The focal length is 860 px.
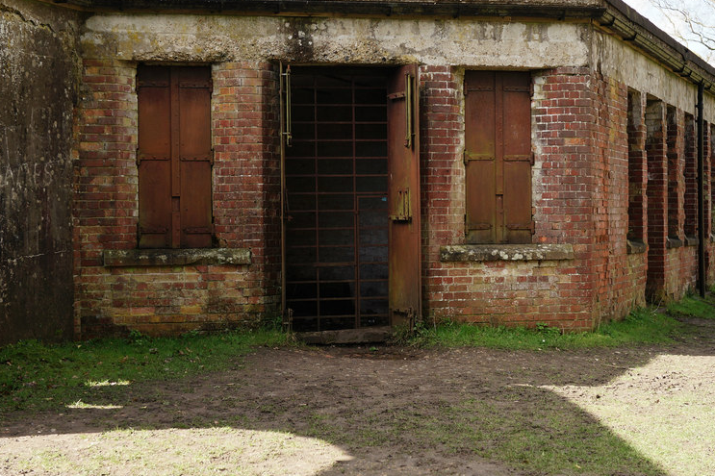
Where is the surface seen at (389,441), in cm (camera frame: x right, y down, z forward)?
(20, 126, 538)

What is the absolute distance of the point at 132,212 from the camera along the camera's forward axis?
8456mm

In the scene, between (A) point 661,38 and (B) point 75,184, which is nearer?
(B) point 75,184

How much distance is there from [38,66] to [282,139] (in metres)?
2.33

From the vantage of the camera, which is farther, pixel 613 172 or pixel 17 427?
pixel 613 172

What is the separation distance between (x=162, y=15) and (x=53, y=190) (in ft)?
6.55

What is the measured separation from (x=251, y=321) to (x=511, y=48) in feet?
12.8

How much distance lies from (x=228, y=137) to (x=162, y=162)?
0.71m

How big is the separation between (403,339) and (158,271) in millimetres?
2549

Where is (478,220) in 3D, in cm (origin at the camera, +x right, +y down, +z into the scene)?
(129, -19, 915)

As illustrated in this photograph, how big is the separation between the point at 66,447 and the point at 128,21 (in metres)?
4.71

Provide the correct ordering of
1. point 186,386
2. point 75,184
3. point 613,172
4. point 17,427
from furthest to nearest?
point 613,172 > point 75,184 > point 186,386 > point 17,427

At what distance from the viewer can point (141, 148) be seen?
8.53 meters

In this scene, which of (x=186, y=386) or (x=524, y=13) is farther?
(x=524, y=13)

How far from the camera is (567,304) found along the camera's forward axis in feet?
30.0

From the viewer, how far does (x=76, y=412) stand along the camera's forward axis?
589cm

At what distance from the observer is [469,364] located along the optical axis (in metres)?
7.74

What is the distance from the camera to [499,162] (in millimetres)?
9134

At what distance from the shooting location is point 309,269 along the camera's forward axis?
1134 cm

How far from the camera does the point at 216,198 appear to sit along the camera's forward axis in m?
8.55

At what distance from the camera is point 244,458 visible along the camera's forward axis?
4.97 metres

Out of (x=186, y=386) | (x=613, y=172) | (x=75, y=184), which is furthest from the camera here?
(x=613, y=172)

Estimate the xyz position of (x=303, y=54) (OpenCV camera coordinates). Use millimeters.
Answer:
(-541, -1846, 8593)
